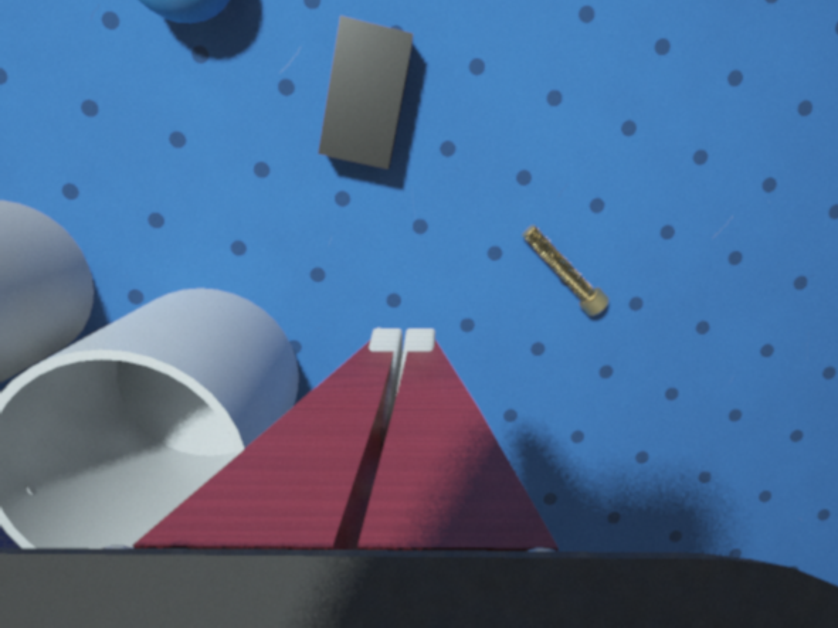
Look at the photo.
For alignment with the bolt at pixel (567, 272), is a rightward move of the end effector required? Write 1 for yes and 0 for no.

1

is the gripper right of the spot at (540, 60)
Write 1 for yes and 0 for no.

0

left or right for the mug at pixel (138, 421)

Left

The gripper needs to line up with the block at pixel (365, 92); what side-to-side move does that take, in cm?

Left by 2.6 centimetres

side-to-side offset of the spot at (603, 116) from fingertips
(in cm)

Right by 7.5 centimetres

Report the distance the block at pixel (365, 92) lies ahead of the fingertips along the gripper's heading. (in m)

0.140 metres

